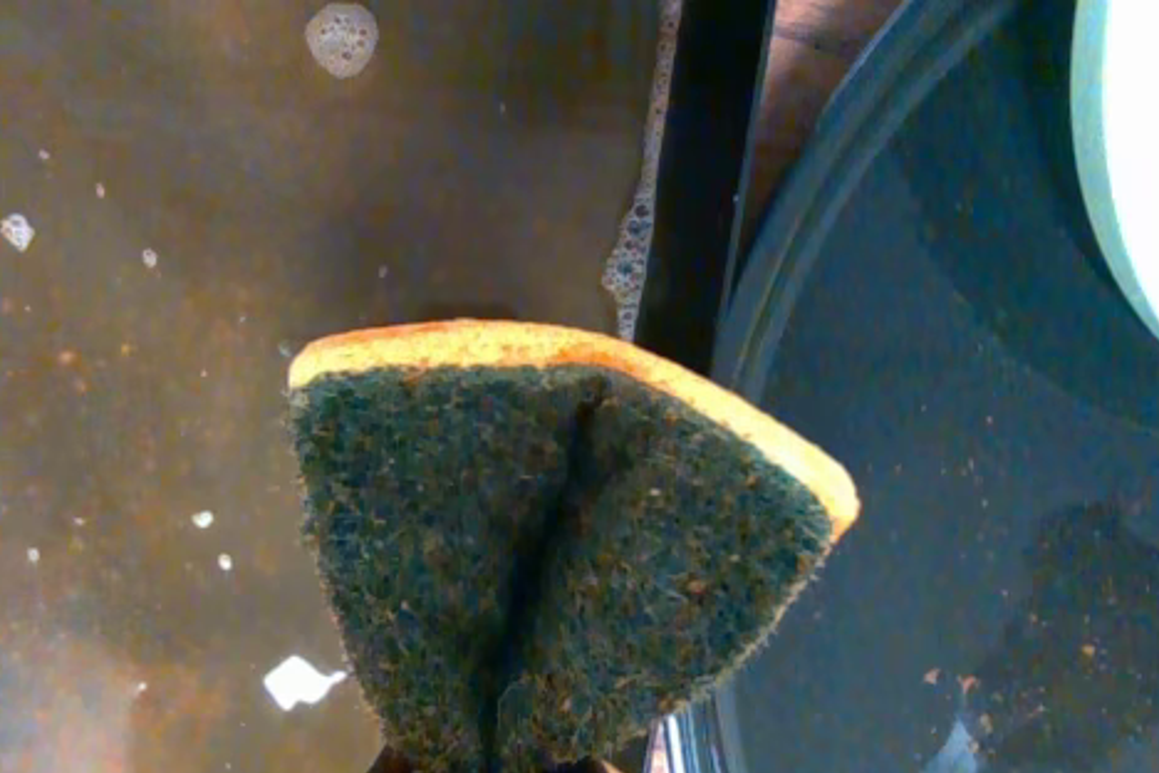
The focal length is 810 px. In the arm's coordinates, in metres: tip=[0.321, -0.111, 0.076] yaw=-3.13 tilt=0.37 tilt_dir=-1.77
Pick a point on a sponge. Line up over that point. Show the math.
Sponge: at (573, 524)
Spot straight below the gripper: (474, 733)
Error right in the image ≈ 0.008 m
Error up in the image ≈ 0.028 m
Image right, in the arm's axes = (cos(yaw), sin(yaw)) = (cos(-3.13), sin(-3.13)) = (-1.000, -0.012)
Image up, in the arm's axes = (-sin(yaw), cos(yaw)) = (0.012, -1.000)
Move = error right × image right + error up × image up = 0.008 × (-1.000, -0.012) + 0.028 × (0.012, -1.000) = (-0.008, -0.028) m
Goal = tip + move = (0.321, -0.111) + (-0.008, -0.028) = (0.313, -0.139) m
Length of the move = √((-0.008)² + (-0.028)²) = 0.029 m
Lined up before moving (within 0.02 m)? 0.029 ≥ 0.02, so no
